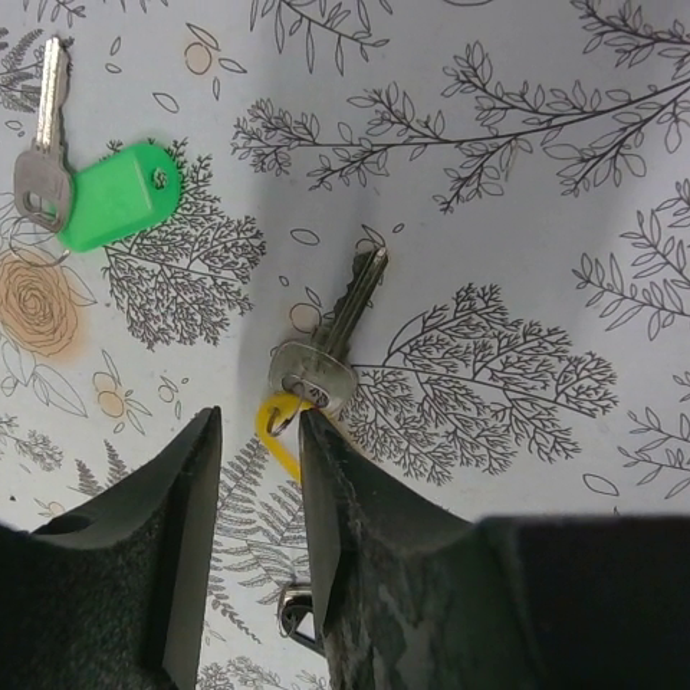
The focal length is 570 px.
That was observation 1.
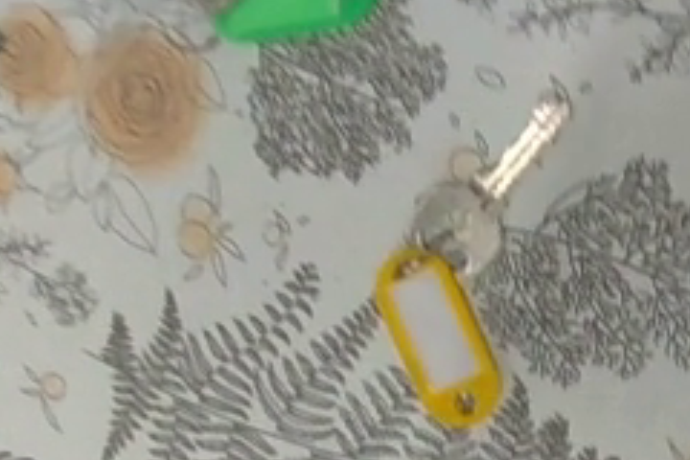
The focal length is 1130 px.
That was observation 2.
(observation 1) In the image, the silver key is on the left.
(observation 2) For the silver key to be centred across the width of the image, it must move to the left.
